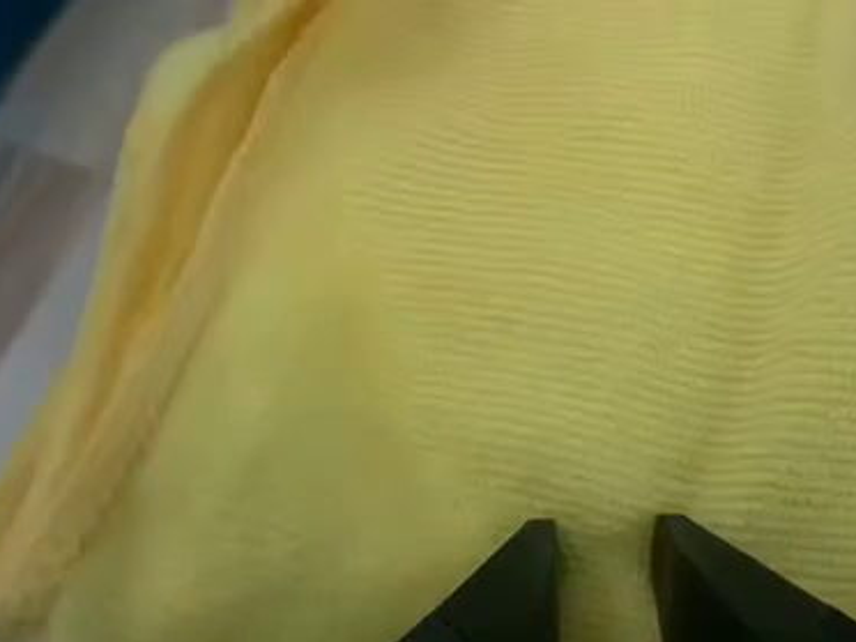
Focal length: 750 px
> Approach-axis distance from fingertips to the yellow towel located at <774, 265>, please. Use cm. A rough figure will do. Write numbers in words.
Three centimetres.
> What left/right and up/down correction puts the yellow towel dead ahead of the jaws, in cm? A rough figure will do. Write numbers in words.
Right three centimetres; up four centimetres.
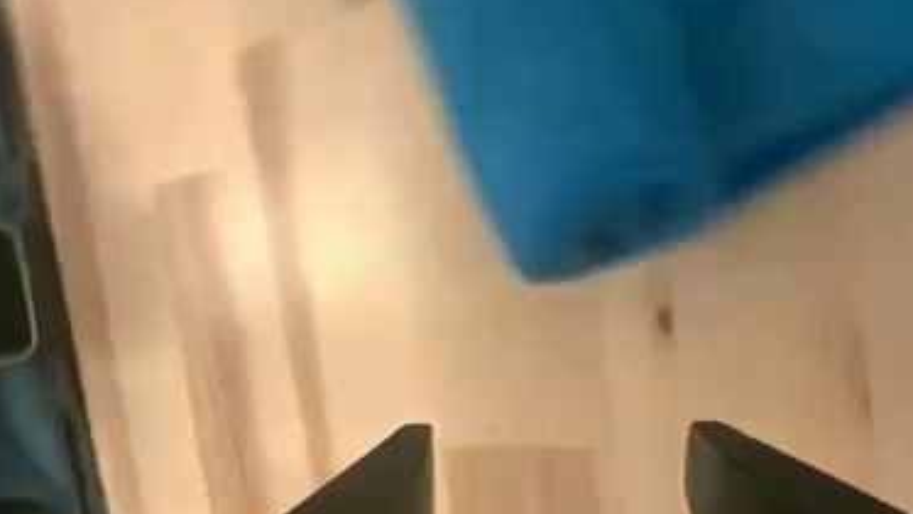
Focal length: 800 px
> Approach-axis distance from fingertips to the blue cloth located at <681, 18>, please. Use cm. A rough figure will do. Write numbers in words.
Four centimetres.
> What left/right and up/down correction puts the blue cloth located at <681, 18> dead ahead of the jaws, in cm? A rough figure will do. Write numbers in words.
Right two centimetres; up six centimetres.
